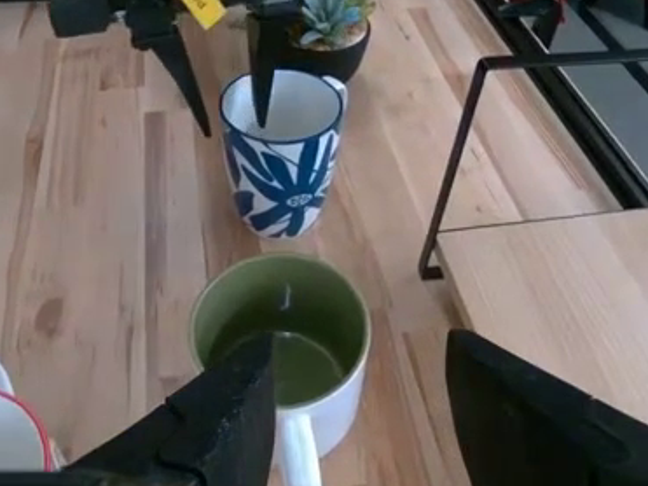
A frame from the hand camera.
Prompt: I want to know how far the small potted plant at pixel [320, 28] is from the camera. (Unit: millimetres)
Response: 502 millimetres

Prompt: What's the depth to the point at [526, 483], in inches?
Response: 2.9 inches

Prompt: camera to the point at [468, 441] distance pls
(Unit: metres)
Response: 0.093 metres

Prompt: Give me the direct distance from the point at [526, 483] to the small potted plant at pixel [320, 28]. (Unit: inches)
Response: 19.0 inches

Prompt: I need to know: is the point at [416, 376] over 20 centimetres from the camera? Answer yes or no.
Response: yes

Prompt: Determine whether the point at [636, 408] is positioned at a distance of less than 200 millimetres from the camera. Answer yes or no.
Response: no

